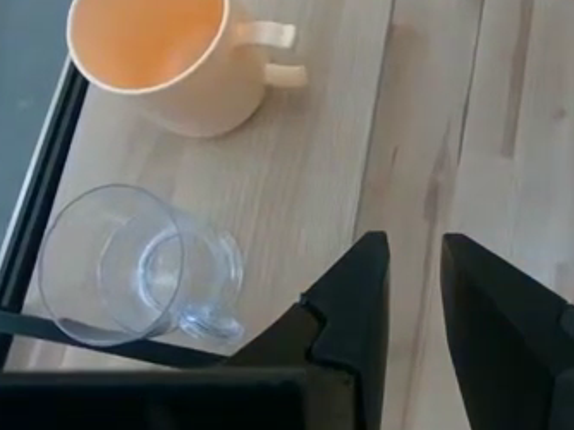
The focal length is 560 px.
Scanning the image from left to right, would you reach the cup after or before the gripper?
before
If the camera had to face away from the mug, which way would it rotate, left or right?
right
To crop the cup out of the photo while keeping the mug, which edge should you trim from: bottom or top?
bottom
